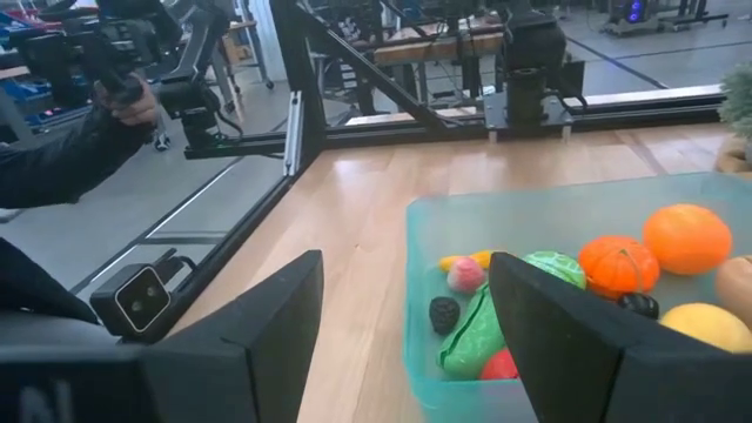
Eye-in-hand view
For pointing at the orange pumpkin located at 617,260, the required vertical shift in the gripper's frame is down.
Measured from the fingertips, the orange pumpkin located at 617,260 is 235 millimeters away.
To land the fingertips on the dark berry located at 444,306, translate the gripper 41 millimeters right, 111 millimeters down and 143 millimeters forward.
